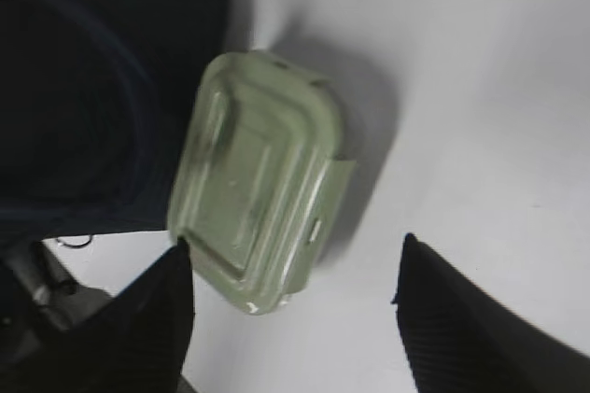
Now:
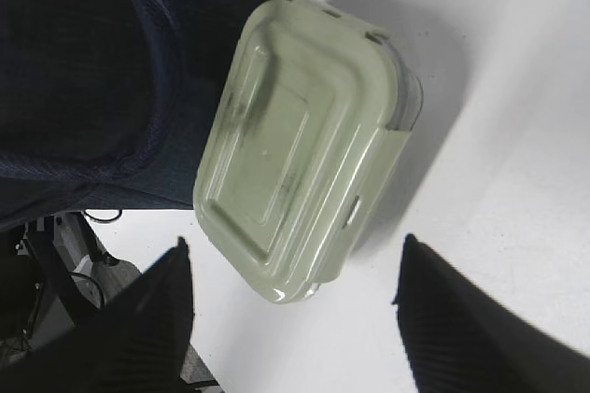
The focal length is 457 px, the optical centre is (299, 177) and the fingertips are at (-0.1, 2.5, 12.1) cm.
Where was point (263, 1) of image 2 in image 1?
[219, 52]
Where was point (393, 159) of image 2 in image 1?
[343, 184]
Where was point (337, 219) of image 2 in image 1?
[302, 238]
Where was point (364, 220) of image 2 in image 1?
[323, 238]
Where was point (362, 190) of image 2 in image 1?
[320, 213]
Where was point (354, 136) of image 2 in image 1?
[309, 167]
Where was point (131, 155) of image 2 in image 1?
[118, 192]
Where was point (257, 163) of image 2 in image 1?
[225, 193]
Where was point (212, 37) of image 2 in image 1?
[173, 83]
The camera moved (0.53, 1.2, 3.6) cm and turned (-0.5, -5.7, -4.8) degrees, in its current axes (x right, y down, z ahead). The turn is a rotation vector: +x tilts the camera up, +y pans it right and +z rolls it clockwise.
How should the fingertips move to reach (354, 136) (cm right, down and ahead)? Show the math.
Match in image 1: (309, 167)
Lens distortion: small
With the camera's turn undone = (309, 167) rotated by (0.5, 5.7, 4.8) degrees = (356, 166)
Shift in y = 166 − 136 = 30 px
Pixels from centre = 166 − 177 = -11 px
Depth = (focal length × move down − pixels from centre × move ahead) / shift = (457 × 1.2 − (-11) × 3.6) / 30 = (548.4 − (-39.6)) / 30 = 588 / 30 = 19.6 cm
Right of the camera = (x − centre x) × depth / focal length = (354 − 299) × 19.6 / 457 = 2.4 cm
Down from the camera = (y − centre y) × depth / focal length = (136 − 177) × 19.6 / 457 = -1.8 cm
From the fingertips = (right, down, depth) − fingertips = (2.4, -1.8, 19.6) − (-0.1, 2.5, 12.1) = (2.5, -4.3, 7.5) cm
Between the fingers? no
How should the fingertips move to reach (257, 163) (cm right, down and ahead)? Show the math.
Match in image 1: (225, 193)
Lens distortion: small
With the camera's turn undone = (225, 193) rotated by (0.5, 5.7, 4.8) degrees = (270, 185)
Shift in y = 185 − 163 = 22 px
Pixels from centre = 185 − 177 = 8 px
Depth = (focal length × move down − pixels from centre × move ahead) / shift = (457 × 1.2 − 8 × 3.6) / 22 = (548.4 − 28.8) / 22 = 519.6 / 22 = 23.6 cm
Right of the camera = (x − centre x) × depth / focal length = (257 − 299) × 23.6 / 457 = -2.2 cm
Down from the camera = (y − centre y) × depth / focal length = (163 − 177) × 23.6 / 457 = -0.7 cm
From the fingertips = (right, down, depth) − fingertips = (-2.2, -0.7, 23.6) − (-0.1, 2.5, 12.1) = (-2.1, -3.2, 11.5) cm
Between the fingers? no
